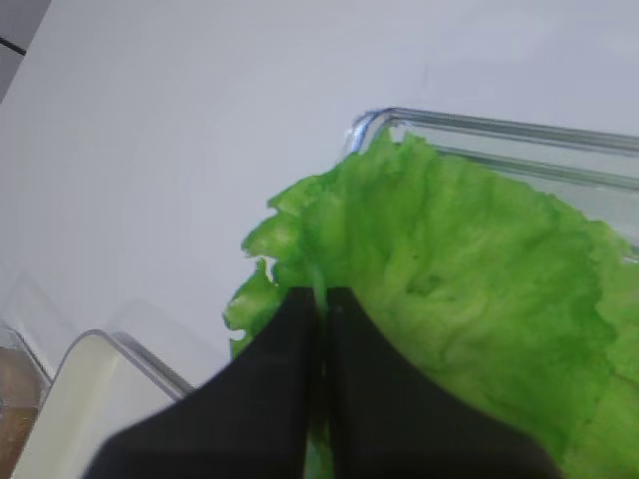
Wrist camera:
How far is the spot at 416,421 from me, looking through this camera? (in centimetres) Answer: Approx. 6.1cm.
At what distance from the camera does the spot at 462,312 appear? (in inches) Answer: Approx. 5.9in.
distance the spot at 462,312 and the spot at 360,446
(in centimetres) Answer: Approx. 10.5cm.
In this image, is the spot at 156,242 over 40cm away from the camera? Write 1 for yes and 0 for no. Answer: 0
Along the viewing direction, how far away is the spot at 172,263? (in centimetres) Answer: Approx. 31.4cm.
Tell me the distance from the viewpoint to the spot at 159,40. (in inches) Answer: Approx. 16.3in.
